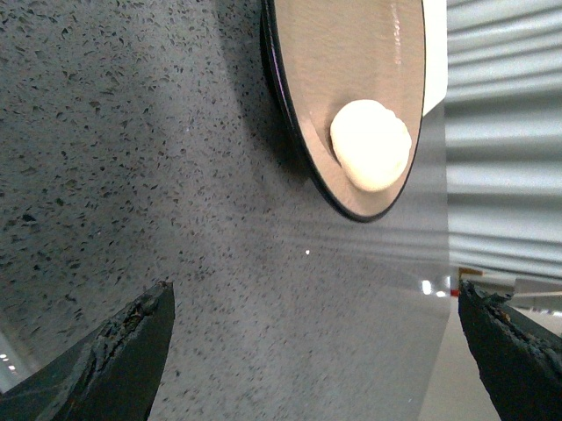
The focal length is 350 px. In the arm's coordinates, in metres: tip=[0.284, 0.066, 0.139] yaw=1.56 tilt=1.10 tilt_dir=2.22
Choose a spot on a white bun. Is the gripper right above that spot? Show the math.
White bun: at (371, 145)
Where the gripper would land: (136, 271)
Offset right in the image ≈ 0.101 m
Offset up in the image ≈ 0.068 m
Image right, in the arm's axes = (cos(yaw), sin(yaw)) = (cos(1.56), sin(1.56)) = (0.011, 1.000)
Image up, in the arm's axes = (-sin(yaw), cos(yaw)) = (-1.000, 0.011)
Move = offset right × image right + offset up × image up = 0.101 × (0.011, 1.000) + 0.068 × (-1.000, 0.011) = (-0.067, 0.102) m
New position = tip + move = (0.284, 0.066) + (-0.067, 0.102) = (0.217, 0.168) m
Distance to move = √((-0.067)² + 0.102²) = 0.122 m
Lined up (within 0.02 m)? 0.122 ≥ 0.02, so no
